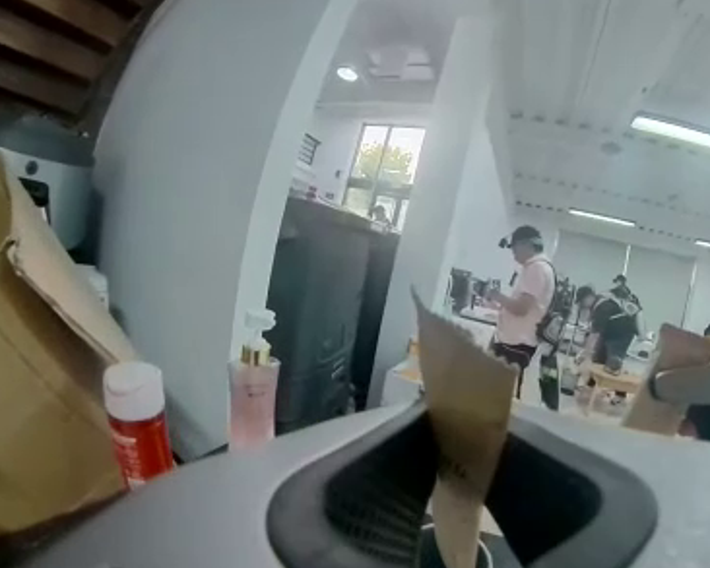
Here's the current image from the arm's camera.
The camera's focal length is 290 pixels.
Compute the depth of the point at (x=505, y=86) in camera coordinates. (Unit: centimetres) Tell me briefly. The z-distance from the camera to the point at (x=505, y=86) is 206.5 cm.
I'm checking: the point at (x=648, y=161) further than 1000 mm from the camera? yes
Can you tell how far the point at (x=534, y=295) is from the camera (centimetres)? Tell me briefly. Seen from the camera, the point at (x=534, y=295) lies at a depth of 153.7 cm.
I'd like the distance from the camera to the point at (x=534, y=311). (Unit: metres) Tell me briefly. The point at (x=534, y=311) lies at roughly 1.551 m from the camera.
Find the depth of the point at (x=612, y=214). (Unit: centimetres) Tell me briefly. The distance between the lens and the point at (x=612, y=214) is 330.6 cm.
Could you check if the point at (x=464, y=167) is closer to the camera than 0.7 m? no
